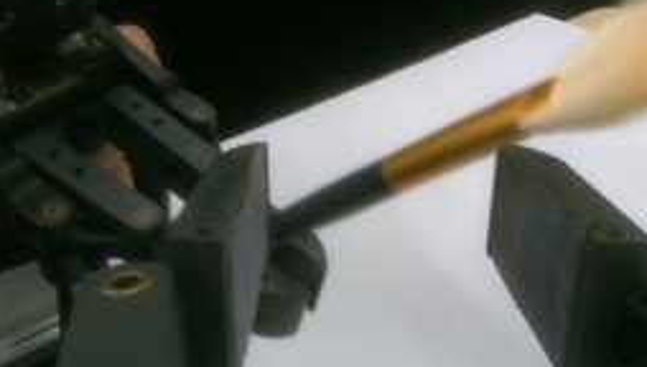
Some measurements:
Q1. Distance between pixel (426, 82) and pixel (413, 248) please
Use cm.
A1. 21.6

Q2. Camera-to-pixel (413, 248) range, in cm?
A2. 34.8

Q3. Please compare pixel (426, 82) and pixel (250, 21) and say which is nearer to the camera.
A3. pixel (426, 82)

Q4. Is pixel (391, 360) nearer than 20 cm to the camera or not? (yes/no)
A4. No

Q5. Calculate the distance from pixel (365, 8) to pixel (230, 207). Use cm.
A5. 107.3

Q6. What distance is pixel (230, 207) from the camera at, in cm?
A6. 8.3

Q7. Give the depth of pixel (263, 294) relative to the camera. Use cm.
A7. 14.0

